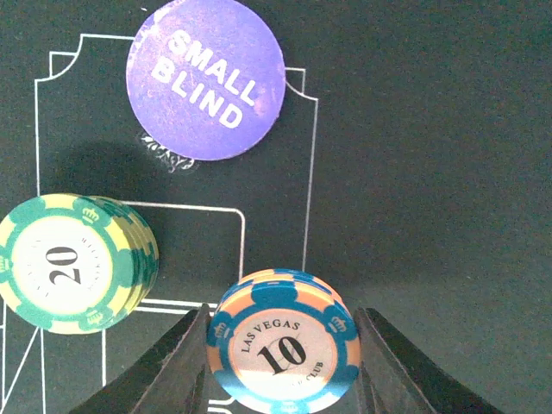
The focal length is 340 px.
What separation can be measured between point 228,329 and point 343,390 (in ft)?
0.110

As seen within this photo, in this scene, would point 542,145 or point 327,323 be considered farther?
point 542,145

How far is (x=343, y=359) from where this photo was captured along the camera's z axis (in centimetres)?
8.4

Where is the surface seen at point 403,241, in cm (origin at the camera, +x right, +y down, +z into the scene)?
(4.2, 1.1, 10.9)

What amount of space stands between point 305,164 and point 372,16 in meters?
0.048

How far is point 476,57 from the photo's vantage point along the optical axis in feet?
0.331

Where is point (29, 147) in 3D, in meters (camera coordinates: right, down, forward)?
(-0.076, -0.019, 0.104)

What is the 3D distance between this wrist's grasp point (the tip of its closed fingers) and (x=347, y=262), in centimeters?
3.0

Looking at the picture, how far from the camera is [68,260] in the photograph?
9.1 cm

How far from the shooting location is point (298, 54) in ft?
0.330

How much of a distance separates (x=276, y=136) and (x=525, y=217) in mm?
84

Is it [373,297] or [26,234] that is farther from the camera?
[373,297]

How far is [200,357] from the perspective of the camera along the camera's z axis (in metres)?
0.068

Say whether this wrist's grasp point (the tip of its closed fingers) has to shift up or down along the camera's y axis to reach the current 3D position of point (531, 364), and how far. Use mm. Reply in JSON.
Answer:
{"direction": "down", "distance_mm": 20}

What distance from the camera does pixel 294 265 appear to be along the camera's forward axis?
0.109m

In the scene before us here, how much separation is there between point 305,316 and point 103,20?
0.336 feet

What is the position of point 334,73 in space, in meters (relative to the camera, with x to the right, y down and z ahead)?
(0.019, -0.040, 0.101)

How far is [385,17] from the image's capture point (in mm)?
99

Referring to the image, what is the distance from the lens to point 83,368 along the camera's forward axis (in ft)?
0.376

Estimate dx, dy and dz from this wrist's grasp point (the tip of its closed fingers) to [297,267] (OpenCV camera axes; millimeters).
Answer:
(5, -14, 14)

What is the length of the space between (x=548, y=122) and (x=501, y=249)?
0.137ft

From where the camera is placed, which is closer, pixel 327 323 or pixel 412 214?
pixel 327 323

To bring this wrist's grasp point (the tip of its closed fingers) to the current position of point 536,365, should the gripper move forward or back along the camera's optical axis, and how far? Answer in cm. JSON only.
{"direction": "forward", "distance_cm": 1.9}

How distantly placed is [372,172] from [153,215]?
0.229 feet

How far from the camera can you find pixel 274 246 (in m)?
0.108
